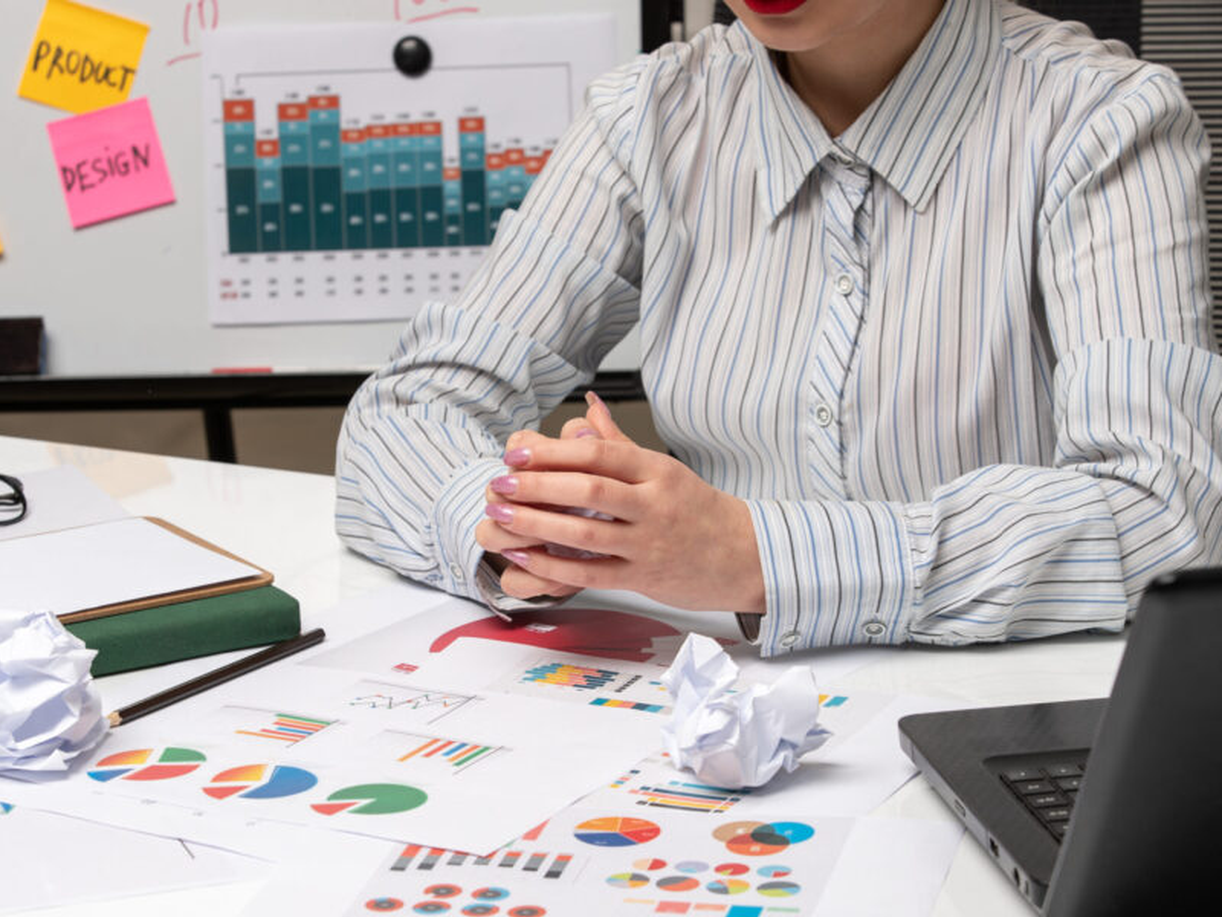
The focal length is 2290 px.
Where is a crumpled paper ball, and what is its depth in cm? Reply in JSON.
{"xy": [19, 693], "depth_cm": 109.4}
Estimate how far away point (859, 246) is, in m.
1.514
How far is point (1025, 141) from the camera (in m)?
1.471
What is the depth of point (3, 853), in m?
1.015
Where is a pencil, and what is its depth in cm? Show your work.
Location: (216, 677)
Edge pixels: (109, 722), (324, 631)
Size in the image = √((324 - 109)² + (722 - 631)²) = 233 px
Physical size ≈ 12.2 cm
Distance from the camera = focal length × physical size / size in the image = 2290 × 12.2 / 233 = 119.9 cm
